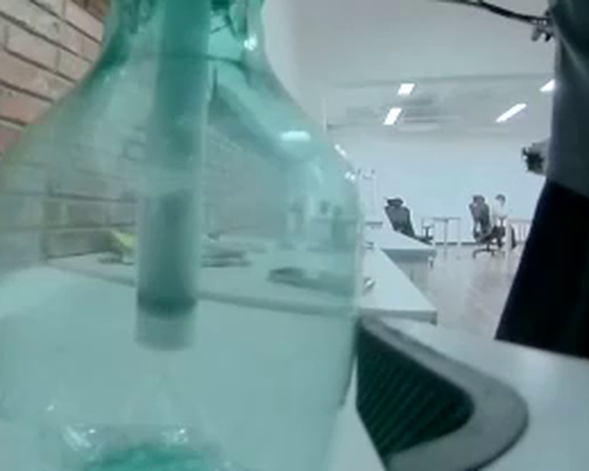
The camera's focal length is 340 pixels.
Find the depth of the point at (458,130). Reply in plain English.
The camera sees the point at (458,130) at a depth of 474.5 cm.
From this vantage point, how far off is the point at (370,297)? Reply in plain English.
The point at (370,297) lies at roughly 48.8 cm from the camera.
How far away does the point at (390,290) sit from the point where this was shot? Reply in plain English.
The depth at the point at (390,290) is 53.5 cm.
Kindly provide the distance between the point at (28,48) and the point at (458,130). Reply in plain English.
Measured point to point, the point at (28,48) and the point at (458,130) are 527.4 cm apart.
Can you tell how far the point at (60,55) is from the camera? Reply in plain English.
The distance between the lens and the point at (60,55) is 47.0 cm.
